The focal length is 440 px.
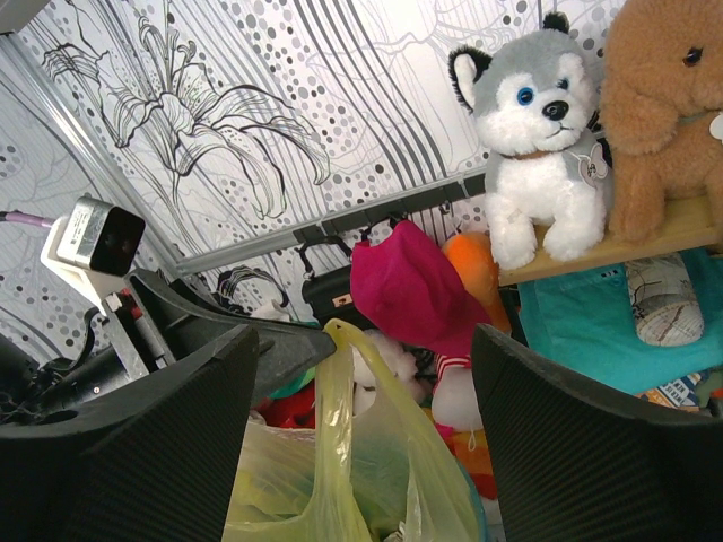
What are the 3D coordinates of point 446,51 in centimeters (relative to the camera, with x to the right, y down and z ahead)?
(11.2, -30.4, 58.6)

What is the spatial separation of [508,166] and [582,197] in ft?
0.257

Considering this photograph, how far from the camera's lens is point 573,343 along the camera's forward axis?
49.1 centimetres

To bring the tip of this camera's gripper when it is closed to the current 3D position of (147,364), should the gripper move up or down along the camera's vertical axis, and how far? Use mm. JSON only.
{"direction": "down", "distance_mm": 26}

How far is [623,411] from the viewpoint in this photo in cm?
7.3

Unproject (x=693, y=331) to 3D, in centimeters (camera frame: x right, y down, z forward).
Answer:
(33.1, 5.4, 43.5)

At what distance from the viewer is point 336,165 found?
0.744m

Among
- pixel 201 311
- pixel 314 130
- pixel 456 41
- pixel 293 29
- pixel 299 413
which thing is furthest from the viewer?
pixel 299 413

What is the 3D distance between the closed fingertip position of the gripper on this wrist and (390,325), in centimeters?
54.2

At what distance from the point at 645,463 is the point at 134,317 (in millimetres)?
225

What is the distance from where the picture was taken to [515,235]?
1.570ft

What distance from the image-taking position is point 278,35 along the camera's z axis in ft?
2.119

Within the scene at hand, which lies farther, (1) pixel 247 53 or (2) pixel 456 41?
(1) pixel 247 53

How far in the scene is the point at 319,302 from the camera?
0.838m

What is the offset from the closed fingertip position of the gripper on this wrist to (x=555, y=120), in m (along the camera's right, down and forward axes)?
(0.174, -0.161, 0.246)

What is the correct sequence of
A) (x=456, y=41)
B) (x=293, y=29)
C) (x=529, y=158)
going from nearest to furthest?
(x=529, y=158)
(x=456, y=41)
(x=293, y=29)

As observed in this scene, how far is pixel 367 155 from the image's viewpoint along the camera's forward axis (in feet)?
2.346

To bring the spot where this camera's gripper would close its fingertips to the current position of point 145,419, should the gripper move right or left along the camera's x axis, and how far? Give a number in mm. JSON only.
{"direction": "left", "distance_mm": 37}

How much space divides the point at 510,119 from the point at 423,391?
588mm

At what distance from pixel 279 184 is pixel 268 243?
134 mm

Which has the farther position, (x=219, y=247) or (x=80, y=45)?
(x=219, y=247)

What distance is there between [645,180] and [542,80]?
0.443 ft

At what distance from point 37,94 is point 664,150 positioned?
101.1cm

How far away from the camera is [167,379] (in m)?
0.095

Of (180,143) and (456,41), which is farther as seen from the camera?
(180,143)

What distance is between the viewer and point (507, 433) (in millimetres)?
110

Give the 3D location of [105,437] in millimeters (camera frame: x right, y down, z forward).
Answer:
(-37, 23, 63)
